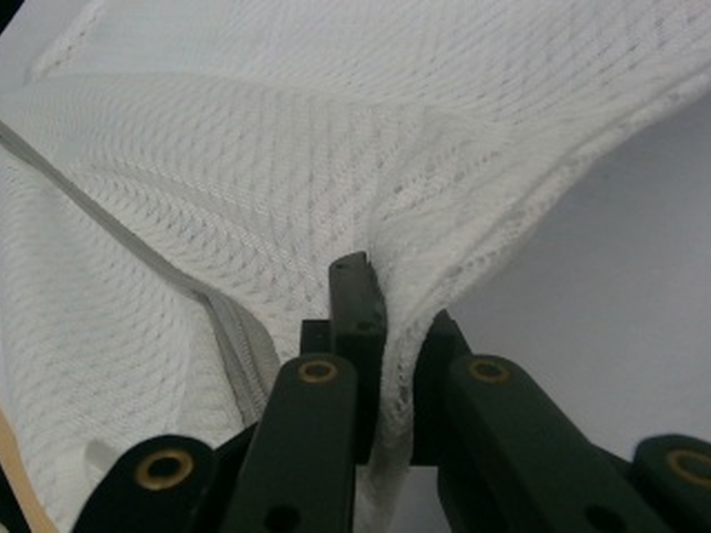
Pixel (x=52, y=407) lies at roughly 7.1 inches from the camera.
The zipper at pixel (x=232, y=334) and pixel (x=401, y=154) sit about 3.3 inches from each other.
The estimated depth of pixel (x=387, y=72) from the camera is 7.6 inches.
Between the zipper at pixel (x=232, y=334) and pixel (x=89, y=165), the object deeper in the scene is pixel (x=89, y=165).
